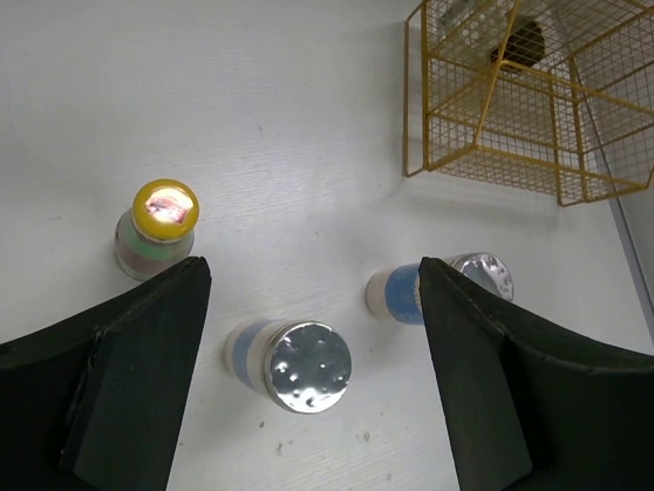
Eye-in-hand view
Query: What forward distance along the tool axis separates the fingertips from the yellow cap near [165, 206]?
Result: Around 0.072m.
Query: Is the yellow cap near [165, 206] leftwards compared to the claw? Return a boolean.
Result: True
